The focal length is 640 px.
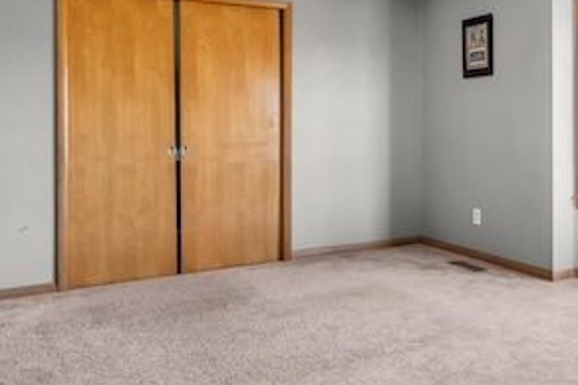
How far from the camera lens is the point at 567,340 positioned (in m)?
3.13

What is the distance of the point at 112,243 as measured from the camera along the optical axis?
4878mm

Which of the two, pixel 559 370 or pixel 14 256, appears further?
pixel 14 256

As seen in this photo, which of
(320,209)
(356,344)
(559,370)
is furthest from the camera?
(320,209)

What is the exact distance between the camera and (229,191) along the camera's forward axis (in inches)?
204

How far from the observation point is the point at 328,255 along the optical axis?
5467mm

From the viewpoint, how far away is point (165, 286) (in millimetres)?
4727

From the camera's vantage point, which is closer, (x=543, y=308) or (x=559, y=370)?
(x=559, y=370)

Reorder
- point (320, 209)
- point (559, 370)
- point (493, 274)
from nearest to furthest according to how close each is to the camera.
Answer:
point (559, 370), point (493, 274), point (320, 209)

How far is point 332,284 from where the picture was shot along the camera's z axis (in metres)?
4.51

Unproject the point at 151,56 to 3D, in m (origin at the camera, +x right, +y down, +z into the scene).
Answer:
(-0.95, -1.00, 4.83)

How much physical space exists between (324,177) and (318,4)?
4.76ft

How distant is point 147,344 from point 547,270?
258cm

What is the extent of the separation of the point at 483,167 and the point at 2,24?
11.5 feet

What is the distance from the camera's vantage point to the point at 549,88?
419 centimetres

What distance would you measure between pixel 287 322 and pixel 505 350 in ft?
4.09

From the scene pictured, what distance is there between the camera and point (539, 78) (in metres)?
4.27

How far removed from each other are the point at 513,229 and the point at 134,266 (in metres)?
2.75

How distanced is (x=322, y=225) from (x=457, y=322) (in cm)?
209

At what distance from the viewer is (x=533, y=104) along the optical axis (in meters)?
4.35

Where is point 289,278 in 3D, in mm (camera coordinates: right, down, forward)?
(34, 598, 4752)

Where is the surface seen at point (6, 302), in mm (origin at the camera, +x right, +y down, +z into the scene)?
(-1672, 643, 4524)
